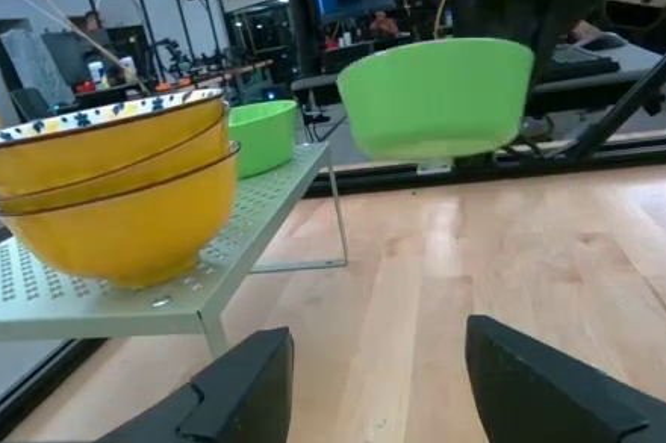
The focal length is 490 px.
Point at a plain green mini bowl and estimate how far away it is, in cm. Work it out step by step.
Location: (435, 92)
Edge pixels: (346, 106), (527, 91)
Span in the image = sqrt((527 - 346)**2 + (106 - 91)**2) = 182 px
Actual span ~ 10.4 cm
Distance from the camera = focal length * actual span / span in the image = 490 * 10.4 / 182 = 28.0 cm
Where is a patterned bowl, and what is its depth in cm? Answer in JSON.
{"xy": [55, 151], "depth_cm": 18.2}
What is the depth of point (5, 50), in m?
3.656
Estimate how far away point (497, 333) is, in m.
0.094
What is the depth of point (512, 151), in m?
0.728
